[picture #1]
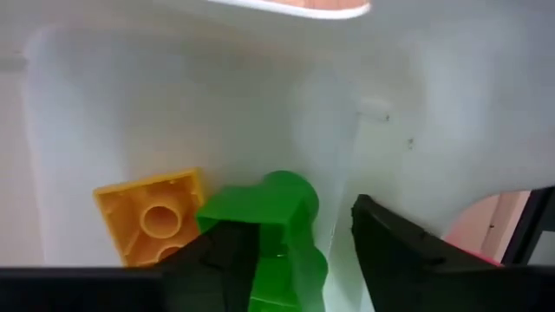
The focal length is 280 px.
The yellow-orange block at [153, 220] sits 3.8 inches from the camera.
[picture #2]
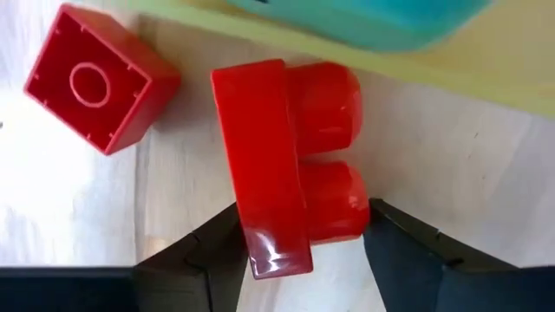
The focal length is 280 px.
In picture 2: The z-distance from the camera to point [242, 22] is 3.7 inches.
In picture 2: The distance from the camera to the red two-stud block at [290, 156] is 3.0 inches.
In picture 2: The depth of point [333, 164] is 3.7 inches.
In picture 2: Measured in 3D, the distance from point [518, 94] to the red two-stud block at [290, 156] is 3.1 inches.
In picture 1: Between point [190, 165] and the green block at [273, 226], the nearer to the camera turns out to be the green block at [273, 226].
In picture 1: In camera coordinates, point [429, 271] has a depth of 2.3 inches.
